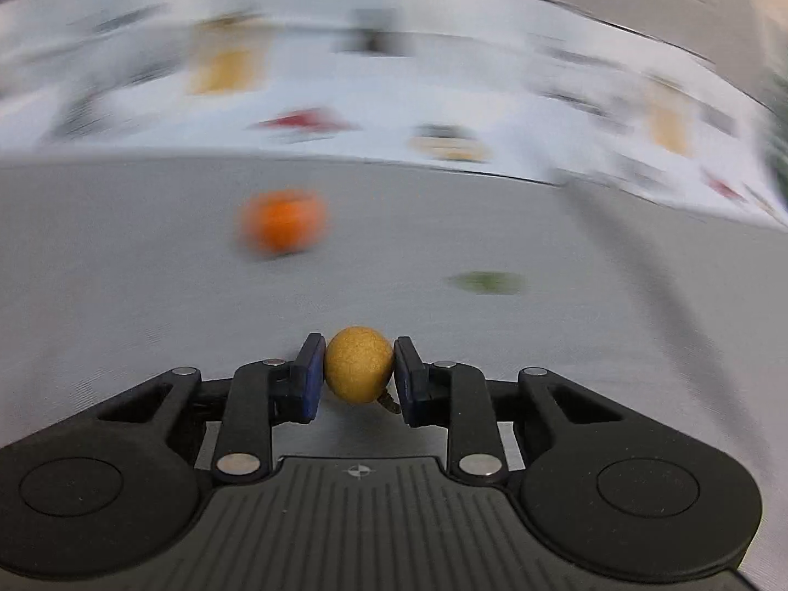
the orange max extent (inches)	2
farther from viewpoint the small round tan fruit vs the small green scrap	small green scrap
depth at the orange (inches)	9
